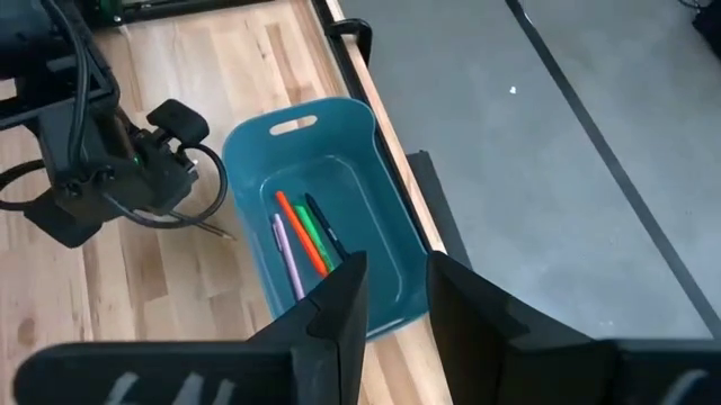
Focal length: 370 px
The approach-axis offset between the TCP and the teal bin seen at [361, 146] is 40.3 centimeters.
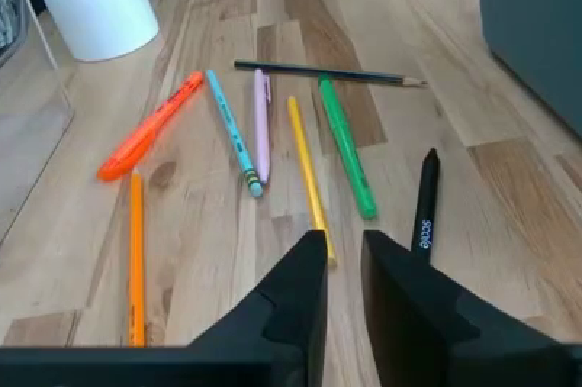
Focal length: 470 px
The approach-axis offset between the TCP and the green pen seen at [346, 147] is 19.1 centimeters.
